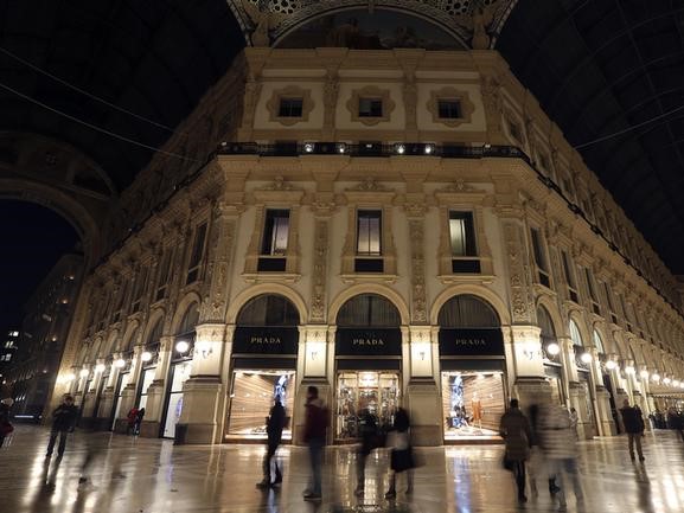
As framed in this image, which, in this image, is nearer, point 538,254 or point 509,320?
point 509,320

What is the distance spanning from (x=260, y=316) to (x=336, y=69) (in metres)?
12.4

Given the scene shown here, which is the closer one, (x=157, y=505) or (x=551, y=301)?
(x=157, y=505)

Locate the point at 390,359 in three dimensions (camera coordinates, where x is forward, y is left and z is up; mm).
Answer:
(15351, -1891, -3960)

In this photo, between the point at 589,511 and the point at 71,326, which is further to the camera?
the point at 71,326

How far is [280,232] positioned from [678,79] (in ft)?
96.1

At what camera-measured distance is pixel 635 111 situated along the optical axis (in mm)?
27678

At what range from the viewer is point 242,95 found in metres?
20.7

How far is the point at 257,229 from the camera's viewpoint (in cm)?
1767

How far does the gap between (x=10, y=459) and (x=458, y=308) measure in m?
14.3

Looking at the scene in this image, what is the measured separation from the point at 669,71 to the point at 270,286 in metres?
29.8

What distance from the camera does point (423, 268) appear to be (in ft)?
53.7

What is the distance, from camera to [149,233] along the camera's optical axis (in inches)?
991

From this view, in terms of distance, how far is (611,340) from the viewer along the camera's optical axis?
21709 millimetres

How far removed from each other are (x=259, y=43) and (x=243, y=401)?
16876mm

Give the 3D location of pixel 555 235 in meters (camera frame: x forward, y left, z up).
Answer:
(20.30, -11.21, 1.12)

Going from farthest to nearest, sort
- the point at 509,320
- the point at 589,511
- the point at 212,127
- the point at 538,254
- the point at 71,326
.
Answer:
the point at 71,326
the point at 212,127
the point at 538,254
the point at 509,320
the point at 589,511

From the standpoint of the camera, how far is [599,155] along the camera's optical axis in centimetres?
2941

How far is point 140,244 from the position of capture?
26271 millimetres

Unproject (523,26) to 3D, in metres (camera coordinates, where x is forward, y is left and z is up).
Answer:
(21.28, -9.93, 12.57)

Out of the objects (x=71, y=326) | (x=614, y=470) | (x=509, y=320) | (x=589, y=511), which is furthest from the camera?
(x=71, y=326)

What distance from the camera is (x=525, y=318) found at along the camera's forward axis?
15.5m

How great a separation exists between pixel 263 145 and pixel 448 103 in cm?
915
